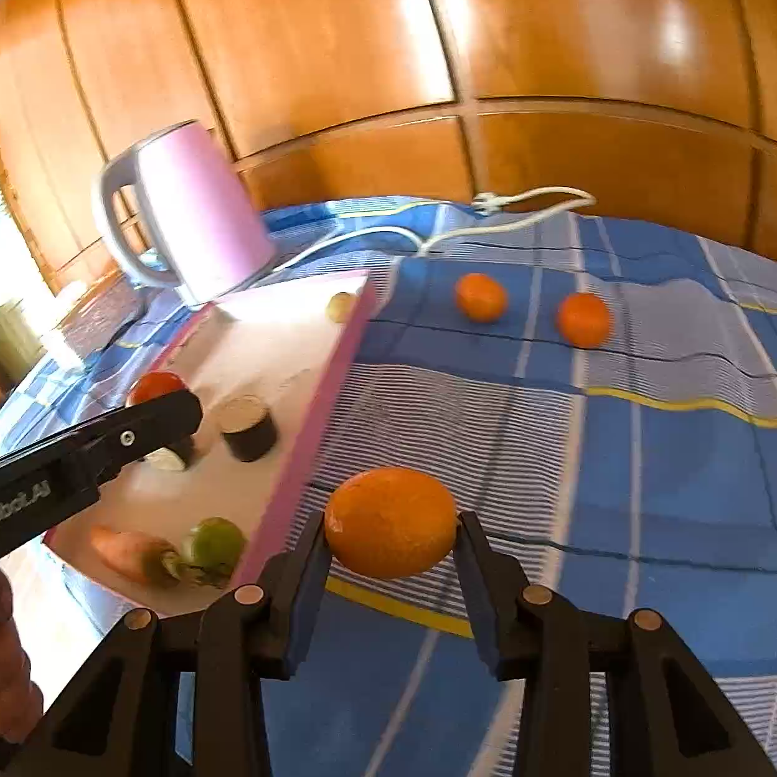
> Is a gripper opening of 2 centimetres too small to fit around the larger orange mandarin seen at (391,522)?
Yes.
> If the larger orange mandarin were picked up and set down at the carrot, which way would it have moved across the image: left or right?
left
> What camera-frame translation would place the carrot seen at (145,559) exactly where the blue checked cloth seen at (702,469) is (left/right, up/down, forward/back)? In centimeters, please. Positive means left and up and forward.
(-29.6, 4.5, -0.1)
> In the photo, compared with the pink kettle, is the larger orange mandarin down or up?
down
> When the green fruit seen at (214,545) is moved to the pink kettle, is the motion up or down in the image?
up
